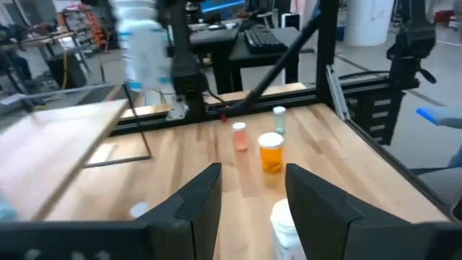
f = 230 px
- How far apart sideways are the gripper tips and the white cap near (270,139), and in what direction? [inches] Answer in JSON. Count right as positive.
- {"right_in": 2.2}
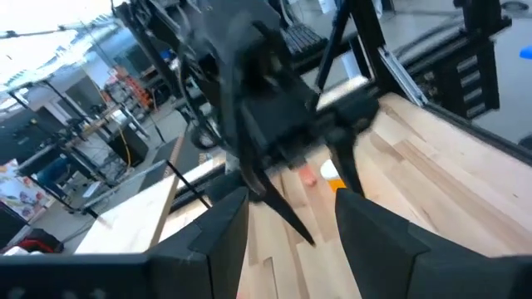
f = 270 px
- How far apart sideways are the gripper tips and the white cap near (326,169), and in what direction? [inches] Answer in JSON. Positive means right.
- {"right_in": 3.1}
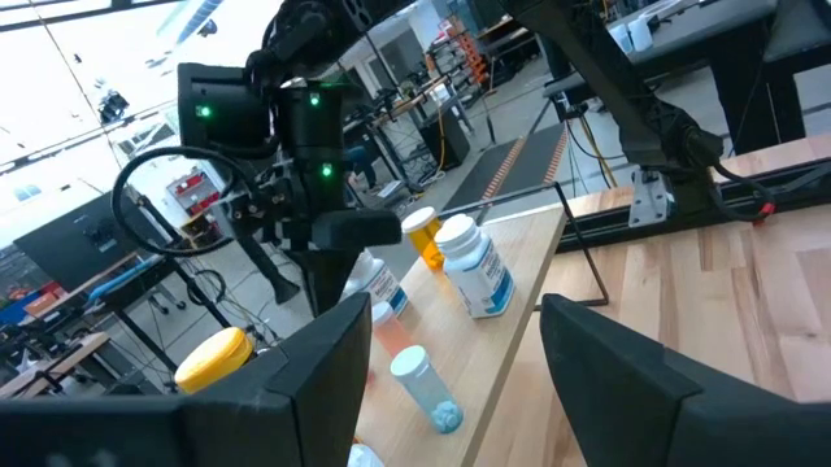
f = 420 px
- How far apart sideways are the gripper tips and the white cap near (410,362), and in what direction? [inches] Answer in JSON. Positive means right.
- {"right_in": -0.6}
